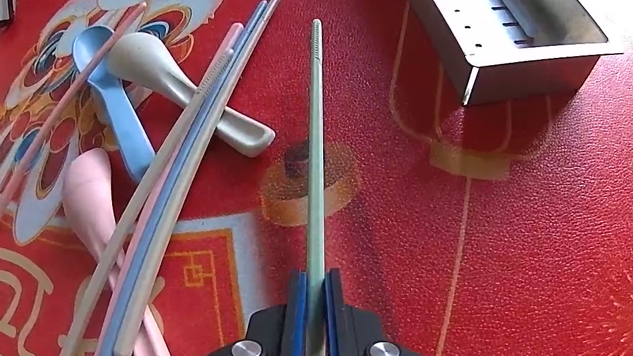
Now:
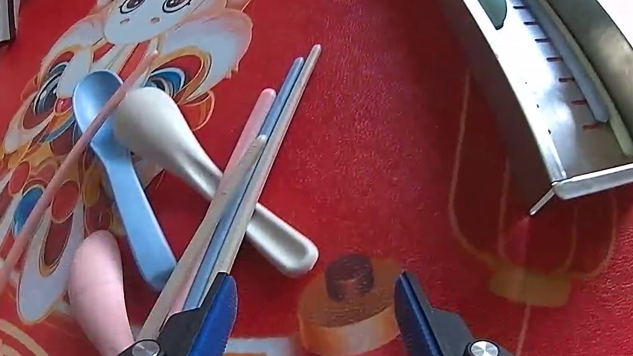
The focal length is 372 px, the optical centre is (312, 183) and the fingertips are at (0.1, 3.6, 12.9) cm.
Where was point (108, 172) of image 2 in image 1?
[103, 97]
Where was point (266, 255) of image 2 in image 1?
[232, 143]
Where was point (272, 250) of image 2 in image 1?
[237, 137]
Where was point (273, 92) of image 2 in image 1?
[242, 25]
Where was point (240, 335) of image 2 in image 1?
[209, 215]
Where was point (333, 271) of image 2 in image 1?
[290, 154]
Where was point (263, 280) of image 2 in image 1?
[229, 166]
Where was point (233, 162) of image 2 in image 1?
[206, 74]
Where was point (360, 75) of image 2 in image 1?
[315, 11]
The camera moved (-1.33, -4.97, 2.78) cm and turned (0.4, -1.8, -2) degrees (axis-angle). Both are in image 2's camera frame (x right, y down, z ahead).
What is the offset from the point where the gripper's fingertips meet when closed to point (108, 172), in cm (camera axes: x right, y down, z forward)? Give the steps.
In image 1: (103, 97)
Lens distortion: too large to triangulate
Depth by eye ≈ 16.7 cm
Right of the camera ≈ -10.3 cm
Down from the camera ≈ -0.5 cm
Offset = (right, down, depth) - fingertips = (-10.3, -0.5, 16.7) - (0.1, 3.6, 12.9) = (-10.4, -4.1, 3.8) cm
Would closing now pinch that exact spot? no
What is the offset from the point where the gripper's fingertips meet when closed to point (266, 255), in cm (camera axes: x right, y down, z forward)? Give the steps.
In image 1: (232, 143)
Lens distortion: small
With the camera's turn undone = (232, 143) rotated by (-0.4, 1.8, 2) degrees = (246, 143)
Shift in y = 143 - 255 = -112 px
Pixels from centre = 143 - 183 = -40 px
Depth = (focal length · move down - pixels from centre · move ahead) / shift = (372 · (-4.97) - (-40) · 2.78) / (-112) = (-1848.84 - (-111.2)) / (-112) = -1737.64 / (-112) = 15.5 cm
Right of the camera = (x - centre x) · depth / focal length = (266 - 312) · 15.5 / 372 = -1.9 cm
Down from the camera = (y - centre y) · depth / focal length = (255 - 183) · 15.5 / 372 = 3.0 cm
Offset = (right, down, depth) - fingertips = (-1.9, 3.0, 15.5) - (0.1, 3.6, 12.9) = (-2.0, -0.6, 2.6) cm
Would closing now pinch that exact spot? no
